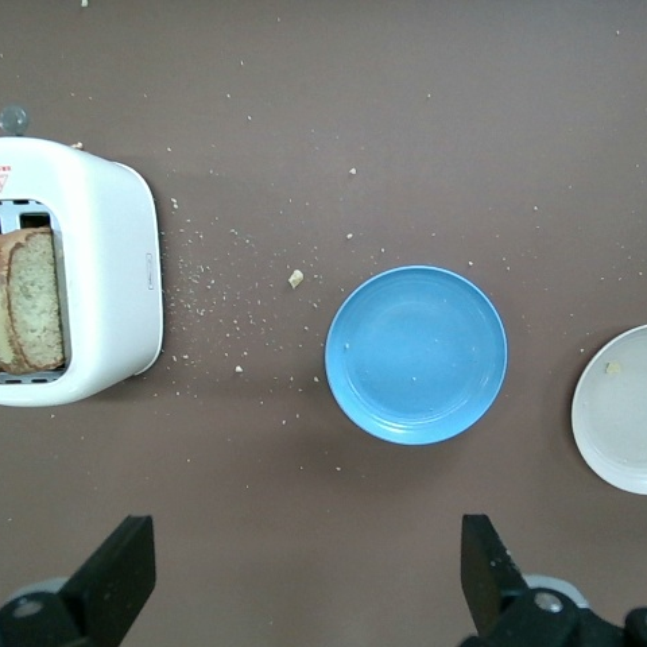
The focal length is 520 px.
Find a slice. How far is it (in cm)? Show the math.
Pixel: (16, 266)
Edges: (13, 232), (27, 372)
Apparent span = √((27 − 13)² + (372 − 232)²) = 141 px
True span ≈ 10.6 cm
Distance from the camera = focal length × true span ÷ apparent span = 520 × 10.6 ÷ 141 = 39.1 cm
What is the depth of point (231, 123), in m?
0.555
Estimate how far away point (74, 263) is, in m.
0.420
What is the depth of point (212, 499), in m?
0.613
